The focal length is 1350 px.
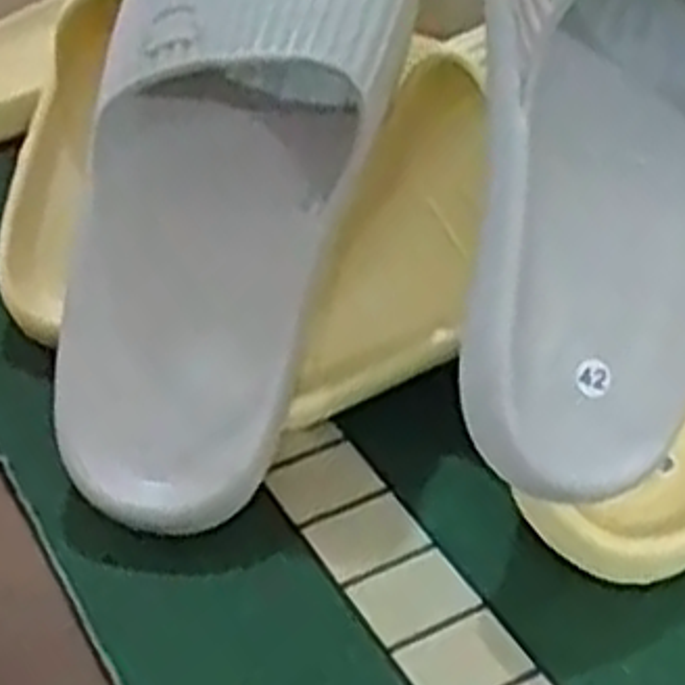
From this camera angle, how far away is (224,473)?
1.549ft

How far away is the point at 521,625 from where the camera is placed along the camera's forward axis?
455mm

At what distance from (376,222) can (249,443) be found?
10.9 centimetres

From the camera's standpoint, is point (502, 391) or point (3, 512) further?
point (3, 512)

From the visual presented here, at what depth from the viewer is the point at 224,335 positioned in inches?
18.57

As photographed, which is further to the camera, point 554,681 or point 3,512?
point 3,512

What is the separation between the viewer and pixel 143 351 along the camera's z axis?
1.566 ft

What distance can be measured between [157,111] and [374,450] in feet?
0.493

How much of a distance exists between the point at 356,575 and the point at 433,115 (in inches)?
6.89

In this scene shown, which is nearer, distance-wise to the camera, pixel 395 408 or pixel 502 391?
pixel 502 391

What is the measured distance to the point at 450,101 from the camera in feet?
1.664

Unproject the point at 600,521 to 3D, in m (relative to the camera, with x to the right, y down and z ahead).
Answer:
(0.086, 0.060, 0.456)

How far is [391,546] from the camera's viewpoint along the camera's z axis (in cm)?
48.2

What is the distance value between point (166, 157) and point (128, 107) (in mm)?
22

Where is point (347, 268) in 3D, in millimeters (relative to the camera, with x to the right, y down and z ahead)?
(2, -29, 524)

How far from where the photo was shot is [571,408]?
1.459 ft

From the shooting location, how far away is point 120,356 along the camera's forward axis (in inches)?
18.87

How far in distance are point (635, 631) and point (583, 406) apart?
3.08 inches

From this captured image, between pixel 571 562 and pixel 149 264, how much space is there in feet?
0.595

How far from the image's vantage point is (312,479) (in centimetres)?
50.6

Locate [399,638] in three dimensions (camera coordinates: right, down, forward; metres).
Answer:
(0.019, 0.099, 0.449)
